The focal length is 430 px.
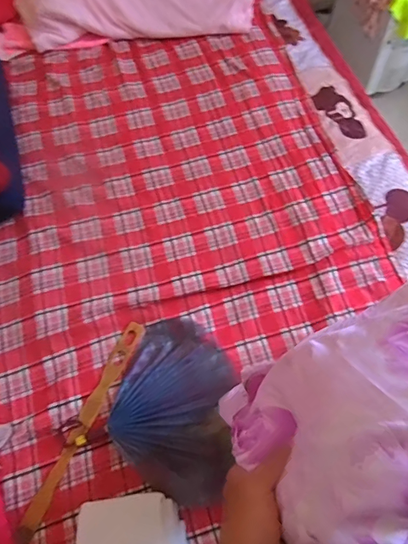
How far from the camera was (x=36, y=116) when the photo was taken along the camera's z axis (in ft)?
3.939

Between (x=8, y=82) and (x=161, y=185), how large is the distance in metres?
0.579

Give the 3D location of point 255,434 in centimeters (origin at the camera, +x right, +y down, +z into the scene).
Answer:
(4.4, 13.7, 36.2)

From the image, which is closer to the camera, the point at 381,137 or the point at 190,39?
the point at 381,137

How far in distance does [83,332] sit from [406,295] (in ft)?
2.242

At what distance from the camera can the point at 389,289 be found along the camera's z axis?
96.6 centimetres

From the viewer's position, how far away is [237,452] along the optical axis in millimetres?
362

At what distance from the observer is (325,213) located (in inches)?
40.27

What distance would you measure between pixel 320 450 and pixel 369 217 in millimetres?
825

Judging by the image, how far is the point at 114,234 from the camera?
3.429 feet

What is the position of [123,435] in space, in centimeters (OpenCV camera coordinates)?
(-15.9, 32.4, 86.5)

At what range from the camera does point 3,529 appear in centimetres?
81.3

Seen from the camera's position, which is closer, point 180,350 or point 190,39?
point 180,350

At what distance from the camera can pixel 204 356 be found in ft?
3.049

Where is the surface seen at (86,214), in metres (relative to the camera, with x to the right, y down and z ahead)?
(-0.292, -0.144, 1.073)

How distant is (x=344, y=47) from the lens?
1895 millimetres

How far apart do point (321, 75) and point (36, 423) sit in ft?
3.773

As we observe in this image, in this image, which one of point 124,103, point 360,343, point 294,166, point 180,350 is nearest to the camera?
point 360,343

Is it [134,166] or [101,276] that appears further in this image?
[134,166]

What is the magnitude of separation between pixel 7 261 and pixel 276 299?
644mm

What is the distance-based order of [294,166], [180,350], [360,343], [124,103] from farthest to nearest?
[124,103] → [294,166] → [180,350] → [360,343]

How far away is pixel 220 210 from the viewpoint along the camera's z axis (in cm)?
106.4

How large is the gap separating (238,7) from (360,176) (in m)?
0.641
